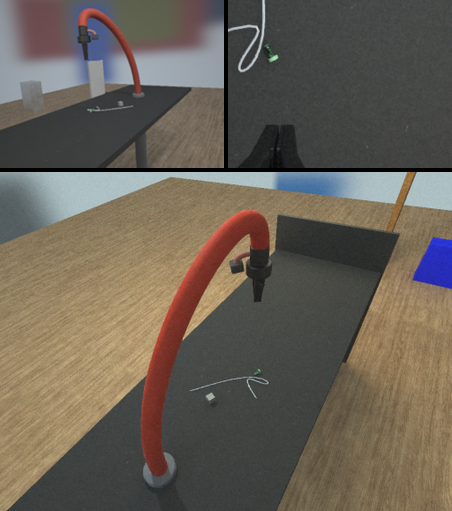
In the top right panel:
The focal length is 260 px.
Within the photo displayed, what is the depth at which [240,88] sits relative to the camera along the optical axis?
1.303 feet

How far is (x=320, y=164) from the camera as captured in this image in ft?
1.47

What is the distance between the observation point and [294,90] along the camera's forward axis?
0.41 m

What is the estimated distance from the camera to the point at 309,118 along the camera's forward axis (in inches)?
16.74
